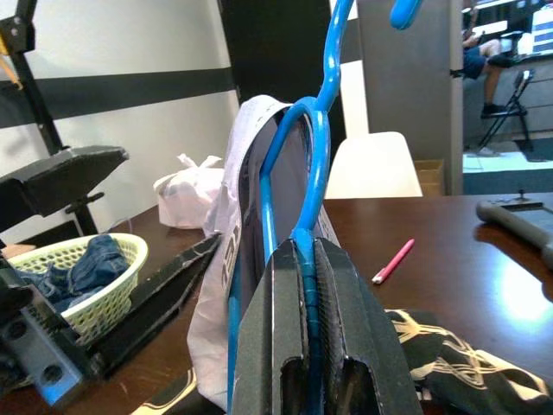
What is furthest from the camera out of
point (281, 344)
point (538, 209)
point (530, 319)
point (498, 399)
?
point (538, 209)

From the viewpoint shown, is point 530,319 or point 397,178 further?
point 397,178

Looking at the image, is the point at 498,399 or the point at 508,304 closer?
the point at 498,399

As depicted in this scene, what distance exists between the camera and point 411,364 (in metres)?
0.308

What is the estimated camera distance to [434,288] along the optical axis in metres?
0.457

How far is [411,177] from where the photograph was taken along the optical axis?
1.112m

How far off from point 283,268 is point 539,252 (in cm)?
54.8

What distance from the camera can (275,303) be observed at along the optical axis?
0.246 ft

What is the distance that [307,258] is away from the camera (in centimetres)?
9.7

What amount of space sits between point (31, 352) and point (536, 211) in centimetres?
64.2

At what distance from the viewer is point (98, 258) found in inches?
22.21

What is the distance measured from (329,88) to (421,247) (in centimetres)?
50.5

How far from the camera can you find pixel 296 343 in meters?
0.066

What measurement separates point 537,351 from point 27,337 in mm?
414

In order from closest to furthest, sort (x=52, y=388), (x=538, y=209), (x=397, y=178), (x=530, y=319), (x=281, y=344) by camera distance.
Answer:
(x=281, y=344), (x=52, y=388), (x=530, y=319), (x=538, y=209), (x=397, y=178)

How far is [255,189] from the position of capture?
0.509 ft

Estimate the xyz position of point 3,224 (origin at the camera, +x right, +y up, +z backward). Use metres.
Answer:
(-0.133, -0.011, -0.170)

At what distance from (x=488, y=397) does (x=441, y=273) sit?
22.9 centimetres

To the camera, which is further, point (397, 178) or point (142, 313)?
point (397, 178)

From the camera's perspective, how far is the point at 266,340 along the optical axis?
70 mm

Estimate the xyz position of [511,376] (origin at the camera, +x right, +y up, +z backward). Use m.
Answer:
(0.189, -0.141, -0.281)

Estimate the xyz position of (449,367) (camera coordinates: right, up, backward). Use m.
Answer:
(0.147, -0.140, -0.294)

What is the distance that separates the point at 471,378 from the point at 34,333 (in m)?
0.307
